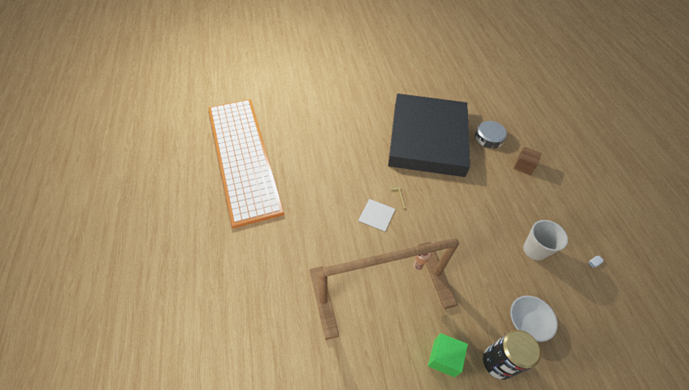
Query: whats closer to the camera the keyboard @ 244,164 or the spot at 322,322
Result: the spot at 322,322
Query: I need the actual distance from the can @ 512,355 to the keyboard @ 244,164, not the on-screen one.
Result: 76.5cm
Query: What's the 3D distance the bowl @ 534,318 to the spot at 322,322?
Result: 46.1cm
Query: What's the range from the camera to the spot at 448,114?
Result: 113.4cm
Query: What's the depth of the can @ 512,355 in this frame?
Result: 68.1cm
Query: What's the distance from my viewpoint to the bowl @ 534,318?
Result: 84.0cm
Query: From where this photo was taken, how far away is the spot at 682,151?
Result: 114.3cm
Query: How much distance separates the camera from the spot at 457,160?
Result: 103.5cm
